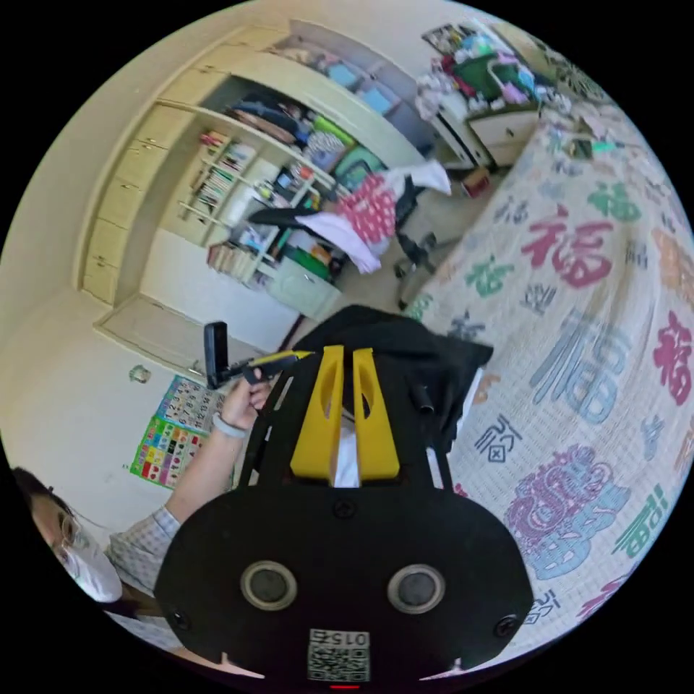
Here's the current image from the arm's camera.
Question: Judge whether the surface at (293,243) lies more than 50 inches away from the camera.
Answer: yes

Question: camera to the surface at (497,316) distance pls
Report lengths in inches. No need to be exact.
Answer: The depth is 12 inches.

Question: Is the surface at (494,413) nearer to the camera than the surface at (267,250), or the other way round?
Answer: That's the surface at (494,413).

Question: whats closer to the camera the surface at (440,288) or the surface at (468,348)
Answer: Should be the surface at (468,348).

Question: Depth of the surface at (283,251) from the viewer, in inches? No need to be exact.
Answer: Roughly 68 inches from the viewpoint.

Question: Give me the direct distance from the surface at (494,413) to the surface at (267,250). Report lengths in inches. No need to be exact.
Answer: Roughly 75 inches in a straight line.

